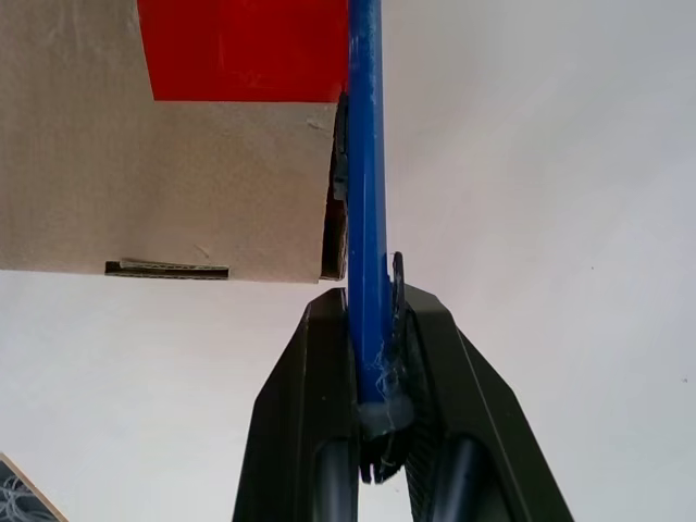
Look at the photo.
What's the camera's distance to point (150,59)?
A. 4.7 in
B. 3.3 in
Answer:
A
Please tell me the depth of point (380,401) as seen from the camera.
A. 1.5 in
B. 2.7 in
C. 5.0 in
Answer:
B
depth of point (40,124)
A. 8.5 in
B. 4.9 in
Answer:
B
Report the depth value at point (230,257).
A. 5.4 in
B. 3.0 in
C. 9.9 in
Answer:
A
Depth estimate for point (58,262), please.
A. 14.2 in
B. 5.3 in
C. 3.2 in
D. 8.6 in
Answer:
B
